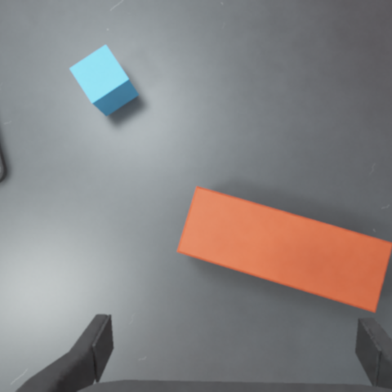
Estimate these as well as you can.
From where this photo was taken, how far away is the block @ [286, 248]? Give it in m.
0.257 m.
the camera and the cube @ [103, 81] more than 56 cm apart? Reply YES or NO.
NO.
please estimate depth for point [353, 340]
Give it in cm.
28.4 cm.
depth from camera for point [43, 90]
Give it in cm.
32.4 cm.
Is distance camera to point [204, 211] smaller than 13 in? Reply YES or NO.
YES.
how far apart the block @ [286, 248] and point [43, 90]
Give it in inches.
9.3 in.
